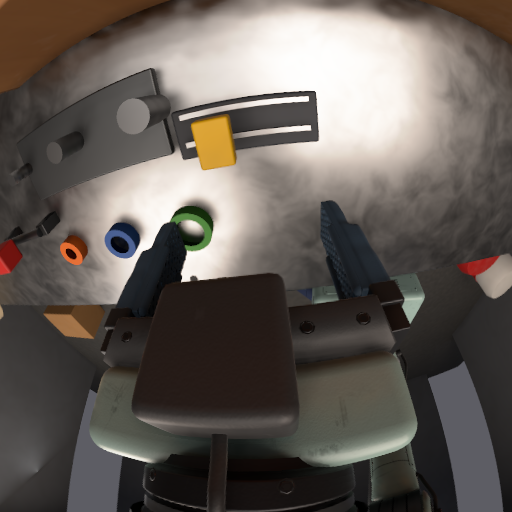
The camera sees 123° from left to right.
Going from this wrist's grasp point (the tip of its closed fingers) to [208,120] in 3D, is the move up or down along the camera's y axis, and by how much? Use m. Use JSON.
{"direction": "up", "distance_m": 0.103}

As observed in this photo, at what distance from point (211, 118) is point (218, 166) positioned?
48 mm

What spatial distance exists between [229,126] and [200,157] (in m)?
0.04

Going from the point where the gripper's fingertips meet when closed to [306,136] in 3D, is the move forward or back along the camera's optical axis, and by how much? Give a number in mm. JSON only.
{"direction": "forward", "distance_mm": 83}

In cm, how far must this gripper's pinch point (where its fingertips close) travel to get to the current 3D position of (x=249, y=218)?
17.8

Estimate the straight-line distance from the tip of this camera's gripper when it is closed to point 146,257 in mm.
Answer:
68

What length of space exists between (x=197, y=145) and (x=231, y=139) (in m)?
0.03

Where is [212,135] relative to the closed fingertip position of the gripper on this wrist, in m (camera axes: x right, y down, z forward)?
(-0.035, -0.092, 0.041)

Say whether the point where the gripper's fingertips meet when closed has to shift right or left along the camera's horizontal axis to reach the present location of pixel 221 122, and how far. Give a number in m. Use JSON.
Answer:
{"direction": "left", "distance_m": 0.026}

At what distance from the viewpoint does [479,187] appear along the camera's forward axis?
280mm

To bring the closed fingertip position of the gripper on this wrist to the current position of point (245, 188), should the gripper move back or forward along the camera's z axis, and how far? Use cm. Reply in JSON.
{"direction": "forward", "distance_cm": 14.4}

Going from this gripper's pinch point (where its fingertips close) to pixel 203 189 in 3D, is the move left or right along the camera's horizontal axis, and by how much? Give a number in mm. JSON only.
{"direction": "left", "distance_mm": 64}

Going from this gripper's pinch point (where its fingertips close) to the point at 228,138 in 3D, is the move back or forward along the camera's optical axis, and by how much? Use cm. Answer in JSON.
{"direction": "forward", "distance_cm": 4.3}

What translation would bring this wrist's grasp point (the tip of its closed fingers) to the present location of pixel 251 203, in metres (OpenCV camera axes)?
(-0.002, -0.052, 0.159)

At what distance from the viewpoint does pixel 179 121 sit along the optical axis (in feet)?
0.74

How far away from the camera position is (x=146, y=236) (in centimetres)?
34.7

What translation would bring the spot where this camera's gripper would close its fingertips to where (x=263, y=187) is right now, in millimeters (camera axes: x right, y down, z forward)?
(14, -70, 144)

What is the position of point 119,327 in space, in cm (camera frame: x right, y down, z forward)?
(-5.0, 2.6, 7.6)

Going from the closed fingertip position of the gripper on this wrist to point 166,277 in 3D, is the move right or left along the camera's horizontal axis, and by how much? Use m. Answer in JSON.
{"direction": "left", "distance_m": 0.047}

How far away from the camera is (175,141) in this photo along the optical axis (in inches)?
10.09
